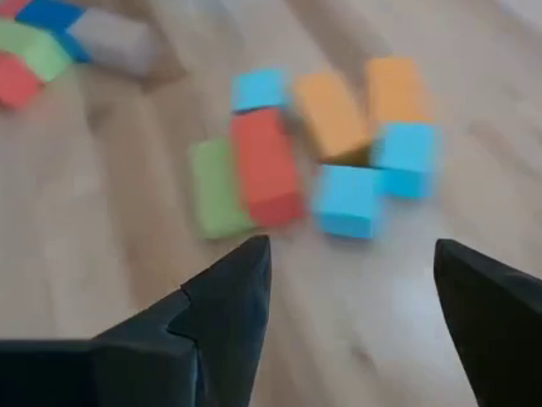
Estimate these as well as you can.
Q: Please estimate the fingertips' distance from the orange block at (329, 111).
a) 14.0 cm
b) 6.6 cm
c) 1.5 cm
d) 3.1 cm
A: a)
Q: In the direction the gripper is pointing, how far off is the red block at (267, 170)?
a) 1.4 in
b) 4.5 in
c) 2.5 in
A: b)
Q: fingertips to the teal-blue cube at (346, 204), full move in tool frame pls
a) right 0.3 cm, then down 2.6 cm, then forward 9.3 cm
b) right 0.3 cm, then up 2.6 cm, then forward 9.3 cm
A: a)
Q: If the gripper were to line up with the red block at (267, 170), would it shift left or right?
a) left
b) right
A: a)
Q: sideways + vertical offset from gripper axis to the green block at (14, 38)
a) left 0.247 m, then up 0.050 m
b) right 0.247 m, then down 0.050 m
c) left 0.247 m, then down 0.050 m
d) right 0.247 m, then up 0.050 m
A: a)
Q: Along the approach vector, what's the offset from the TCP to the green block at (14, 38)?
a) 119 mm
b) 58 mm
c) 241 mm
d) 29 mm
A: c)
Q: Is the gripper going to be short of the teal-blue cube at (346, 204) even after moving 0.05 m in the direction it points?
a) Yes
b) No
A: a)
